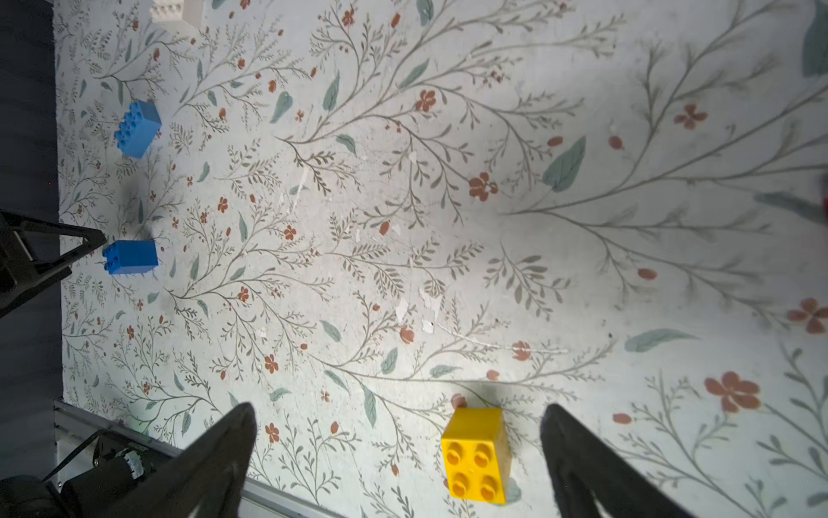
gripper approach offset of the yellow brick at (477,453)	0.036 m.
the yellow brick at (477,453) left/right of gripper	Right.
